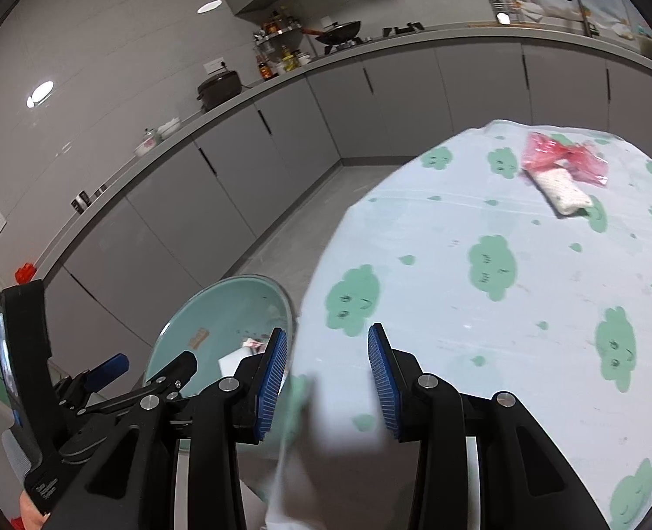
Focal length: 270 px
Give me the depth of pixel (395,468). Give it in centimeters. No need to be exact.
12 cm
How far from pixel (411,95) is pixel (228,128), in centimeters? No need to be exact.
92 cm
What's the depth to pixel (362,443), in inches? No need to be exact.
5 in
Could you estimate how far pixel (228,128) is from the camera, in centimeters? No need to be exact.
110 cm
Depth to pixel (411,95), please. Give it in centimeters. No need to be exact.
113 cm
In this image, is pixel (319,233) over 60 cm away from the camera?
yes
